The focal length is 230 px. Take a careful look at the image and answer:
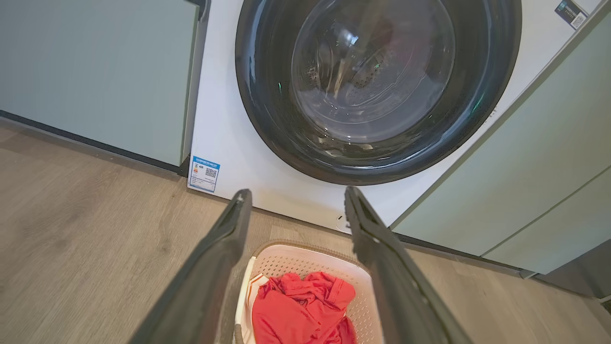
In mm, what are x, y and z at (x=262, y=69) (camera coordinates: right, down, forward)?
(-74, -171, 417)

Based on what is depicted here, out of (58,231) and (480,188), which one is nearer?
(58,231)

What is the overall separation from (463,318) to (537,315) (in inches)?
17.09

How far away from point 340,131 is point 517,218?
670mm

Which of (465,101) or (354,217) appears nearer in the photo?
(354,217)

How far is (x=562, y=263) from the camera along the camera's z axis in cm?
90.7

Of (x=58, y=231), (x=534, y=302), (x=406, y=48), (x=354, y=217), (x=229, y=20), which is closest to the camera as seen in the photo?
(x=354, y=217)

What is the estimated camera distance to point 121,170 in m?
0.629

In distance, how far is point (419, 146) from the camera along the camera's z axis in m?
0.491

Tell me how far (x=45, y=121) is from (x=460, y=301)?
1289mm

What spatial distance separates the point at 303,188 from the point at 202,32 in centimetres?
40.4

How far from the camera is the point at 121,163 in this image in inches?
25.43

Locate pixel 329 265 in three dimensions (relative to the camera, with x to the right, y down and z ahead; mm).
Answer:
(55, 224, 522)

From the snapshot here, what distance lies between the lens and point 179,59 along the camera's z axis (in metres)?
0.432

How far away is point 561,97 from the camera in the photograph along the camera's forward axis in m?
0.463

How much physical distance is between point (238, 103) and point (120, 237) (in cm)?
39.8

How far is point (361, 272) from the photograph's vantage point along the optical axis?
511 millimetres

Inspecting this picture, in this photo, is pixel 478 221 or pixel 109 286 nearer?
pixel 109 286

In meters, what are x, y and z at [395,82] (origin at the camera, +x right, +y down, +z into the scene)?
(0.177, -0.161, 0.455)

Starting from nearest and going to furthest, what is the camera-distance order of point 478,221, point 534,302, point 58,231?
point 58,231
point 478,221
point 534,302

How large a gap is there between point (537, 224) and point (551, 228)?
7.6 cm

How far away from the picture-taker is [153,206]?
59.2 centimetres

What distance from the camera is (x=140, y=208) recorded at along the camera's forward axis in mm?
574
